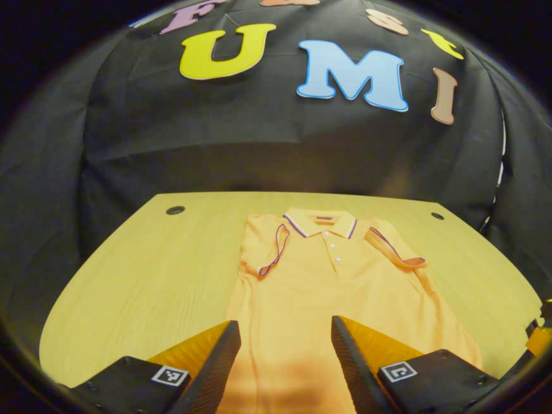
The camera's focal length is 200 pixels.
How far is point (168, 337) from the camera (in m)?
0.193
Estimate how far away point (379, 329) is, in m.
0.221
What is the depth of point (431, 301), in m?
0.251
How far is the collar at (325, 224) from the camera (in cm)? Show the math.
Actual span ≈ 16.3 cm
Edge pixels: (289, 222), (355, 226)
Apparent span = √((355 − 289)² + (226 − 222)²) = 66 px
Distance = focal length × actual span / apparent span = 200 × 16.3 / 66 = 49.4 cm
